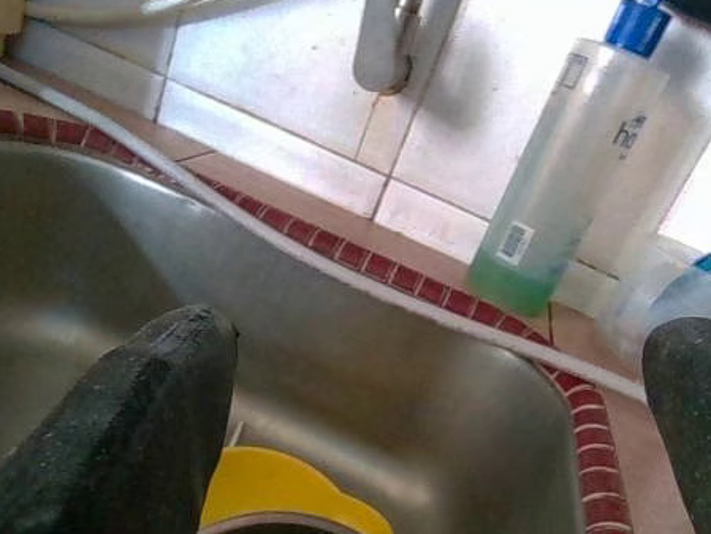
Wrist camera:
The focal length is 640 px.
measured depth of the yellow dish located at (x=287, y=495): 35.5 centimeters
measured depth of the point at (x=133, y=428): 6.6 centimeters
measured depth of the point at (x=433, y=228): 49.7 centimeters
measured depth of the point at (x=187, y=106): 50.9 centimeters
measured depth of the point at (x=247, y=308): 43.8 centimeters
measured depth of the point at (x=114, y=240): 44.4 centimeters
